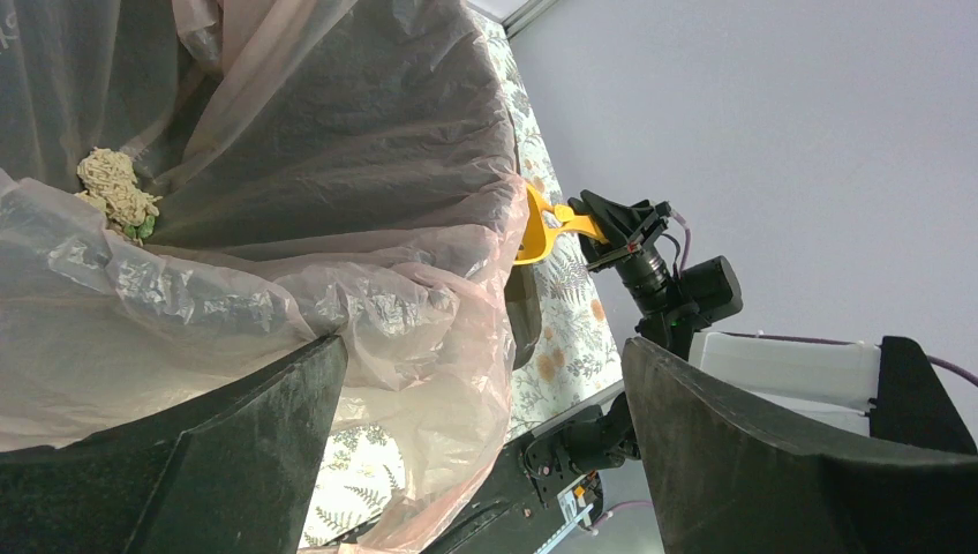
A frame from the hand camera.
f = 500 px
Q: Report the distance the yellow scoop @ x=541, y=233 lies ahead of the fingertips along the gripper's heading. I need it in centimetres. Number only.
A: 29.4
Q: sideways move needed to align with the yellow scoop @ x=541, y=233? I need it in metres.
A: right: 0.055
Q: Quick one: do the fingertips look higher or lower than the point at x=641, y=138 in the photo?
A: lower
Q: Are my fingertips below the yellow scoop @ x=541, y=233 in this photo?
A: yes
